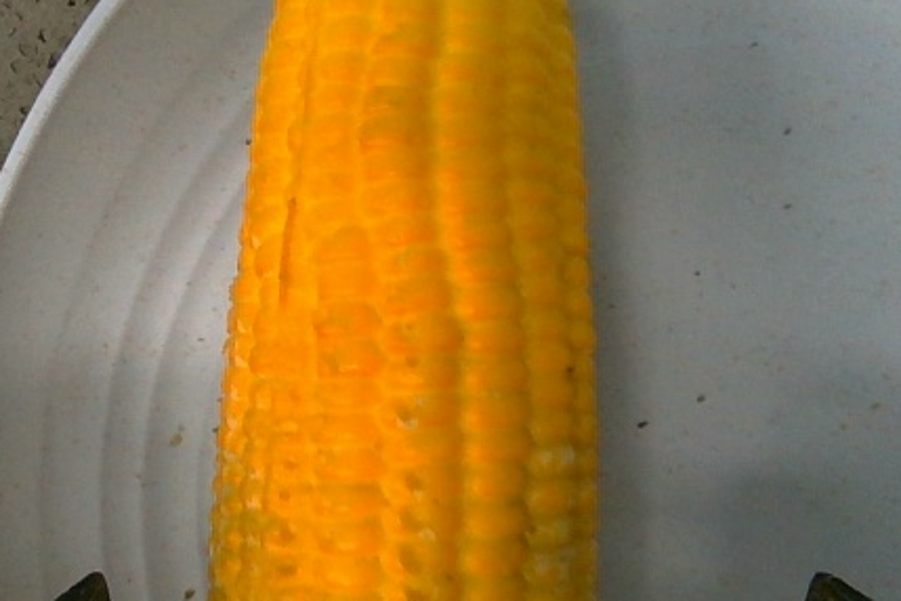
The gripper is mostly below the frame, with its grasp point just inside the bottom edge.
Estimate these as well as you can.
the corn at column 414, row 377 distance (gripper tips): 0.030 meters
